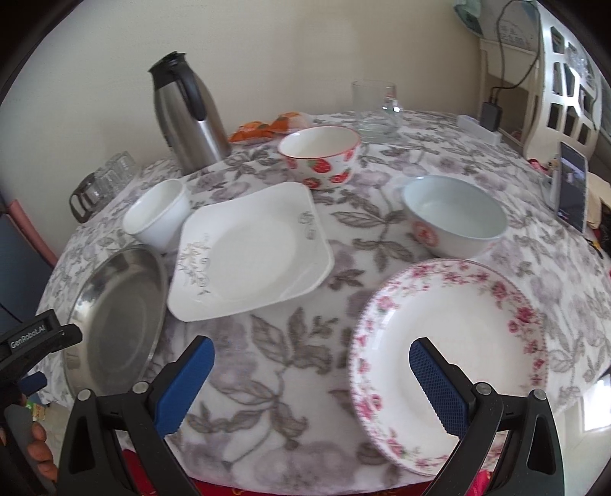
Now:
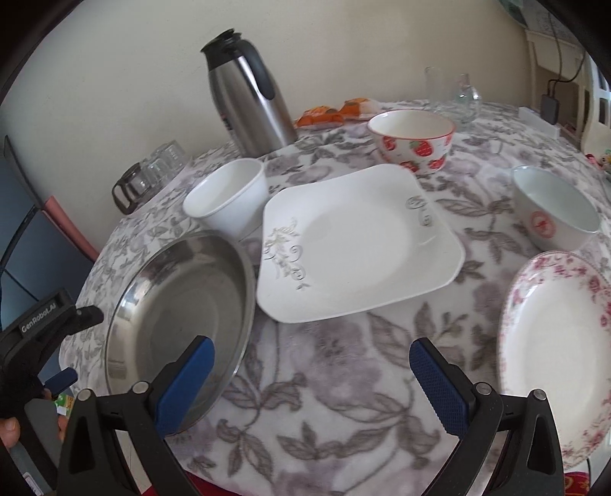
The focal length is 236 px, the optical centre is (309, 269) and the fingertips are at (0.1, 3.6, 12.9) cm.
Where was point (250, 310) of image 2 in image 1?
[161, 312]
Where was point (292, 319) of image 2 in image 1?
[190, 318]
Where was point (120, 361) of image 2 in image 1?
[75, 355]
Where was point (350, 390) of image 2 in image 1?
[233, 377]
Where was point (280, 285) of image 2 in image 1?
[186, 292]
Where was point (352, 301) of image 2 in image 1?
[238, 304]
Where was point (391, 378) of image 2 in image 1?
[265, 369]
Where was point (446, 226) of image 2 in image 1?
[324, 239]
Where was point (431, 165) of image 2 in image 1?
[333, 179]
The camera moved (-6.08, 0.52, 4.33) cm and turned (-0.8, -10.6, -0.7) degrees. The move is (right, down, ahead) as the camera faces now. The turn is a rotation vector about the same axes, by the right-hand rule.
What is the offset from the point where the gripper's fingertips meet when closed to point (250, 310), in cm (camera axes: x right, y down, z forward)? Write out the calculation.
Same point in image 1: (161, 312)
Lens distortion: too large to triangulate
Depth by eye ~ 17.2 cm
Right of the camera ~ -4.4 cm
Down from the camera ~ 3.1 cm
From the fingertips = (right, down, depth) - fingertips = (-4.4, 3.1, 17.2) - (0.1, 3.6, 12.9) = (-4.5, -0.5, 4.3) cm
If I closed now, would that point be between the fingertips? no
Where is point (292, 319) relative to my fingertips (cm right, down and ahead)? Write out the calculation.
Same point in image 1: (190, 318)
Lens distortion: too large to triangulate
Depth by eye ~ 16.5 cm
Right of the camera = (x - centre x) * depth / focal length = (292 - 309) * 16.5 / 236 = -1.2 cm
Down from the camera = (y - centre y) * depth / focal length = (319 - 269) * 16.5 / 236 = 3.5 cm
From the fingertips = (right, down, depth) - fingertips = (-1.2, 3.5, 16.5) - (0.1, 3.6, 12.9) = (-1.3, -0.1, 3.6) cm
If I closed now, would that point be between the fingertips? no
